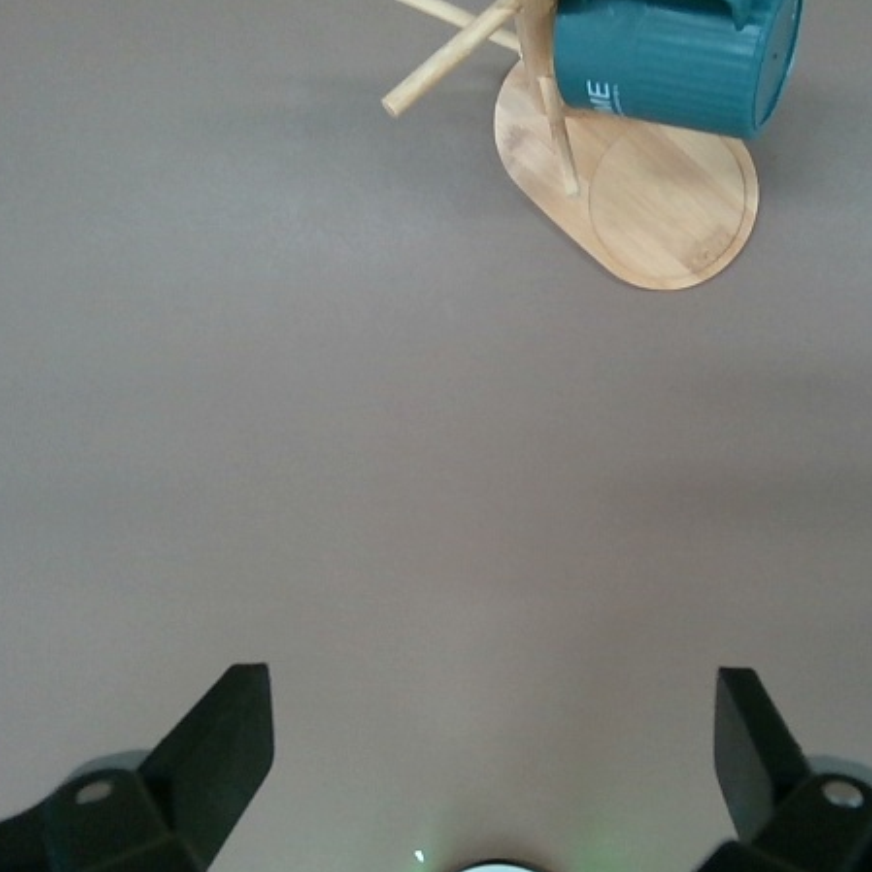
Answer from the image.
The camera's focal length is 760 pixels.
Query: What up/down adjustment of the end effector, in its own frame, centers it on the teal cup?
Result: Up 21.7 centimeters
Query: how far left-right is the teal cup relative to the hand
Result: Right 6.9 centimeters
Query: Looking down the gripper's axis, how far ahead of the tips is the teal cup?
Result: 18.2 centimeters
